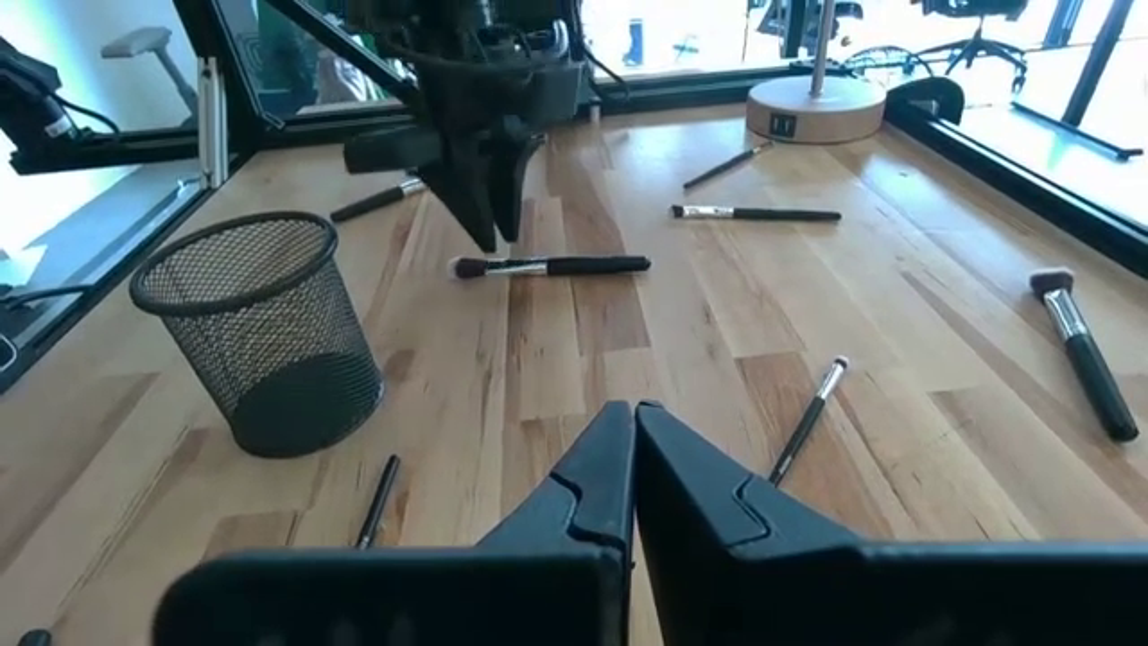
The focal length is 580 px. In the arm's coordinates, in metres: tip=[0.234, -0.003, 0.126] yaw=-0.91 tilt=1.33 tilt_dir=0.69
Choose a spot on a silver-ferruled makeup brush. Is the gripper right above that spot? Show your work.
Silver-ferruled makeup brush: at (564, 266)
Going straight down, the gripper lands: below the image
Error right in the image ~ -0.041 m
Error up in the image ~ 0.288 m
Image right, in the arm's axes = (cos(yaw), sin(yaw)) = (cos(-0.91), sin(-0.91)) = (0.614, -0.790)
Image up, in the arm's axes = (-sin(yaw), cos(yaw)) = (0.790, 0.614)
Move = error right * image right + error up * image up = -0.041 * (0.614, -0.790) + 0.288 * (0.790, 0.614) = (0.202, 0.209) m
Target = tip + move = (0.234, -0.003) + (0.202, 0.209) = (0.436, 0.206) m
Length of the move = sqrt(0.202**2 + 0.209**2) = 0.291 m
Lined up (within 0.02 m)? 0.291 >= 0.02, so no
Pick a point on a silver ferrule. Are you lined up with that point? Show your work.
Silver ferrule: at (1059, 298)
Going straight down, the gripper lands: below the image
Error right in the image ~ 0.255 m
Error up in the image ~ 0.211 m
Image right, in the arm's axes = (cos(yaw), sin(yaw)) = (cos(-0.91), sin(-0.91)) = (0.614, -0.790)
Image up, in the arm's axes = (-sin(yaw), cos(yaw)) = (0.790, 0.614)
Move = error right * image right + error up * image up = 0.255 * (0.614, -0.790) + 0.211 * (0.790, 0.614) = (0.323, -0.072) m
Target = tip + move = (0.234, -0.003) + (0.323, -0.072) = (0.557, -0.075) m
Length of the move = sqrt(0.323**2 + (-0.072)**2) = 0.331 m
Lined up (within 0.02 m)? 0.331 >= 0.02, so no
